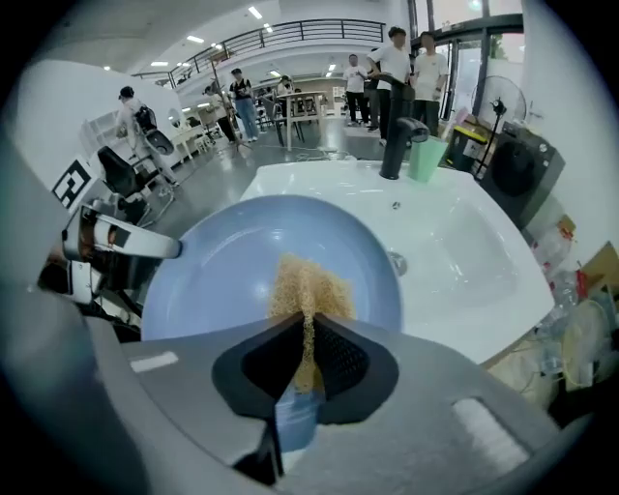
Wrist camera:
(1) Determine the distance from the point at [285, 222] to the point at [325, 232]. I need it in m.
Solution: 0.053 meters.
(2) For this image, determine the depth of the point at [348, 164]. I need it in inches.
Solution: 12.3 inches.
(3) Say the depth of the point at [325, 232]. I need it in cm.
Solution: 16.5 centimeters.
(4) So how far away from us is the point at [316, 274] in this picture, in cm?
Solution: 12.1 centimeters.
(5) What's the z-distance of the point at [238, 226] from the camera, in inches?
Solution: 7.1 inches.
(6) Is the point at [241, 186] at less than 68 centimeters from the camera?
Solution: No.
